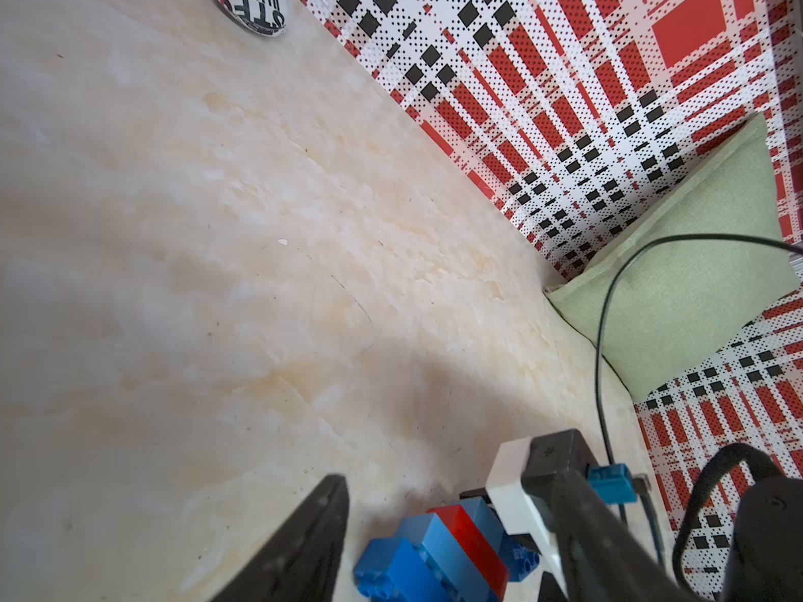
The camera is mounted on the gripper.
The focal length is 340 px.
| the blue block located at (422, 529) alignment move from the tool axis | 1.7 cm to the left, then 12.7 cm down |
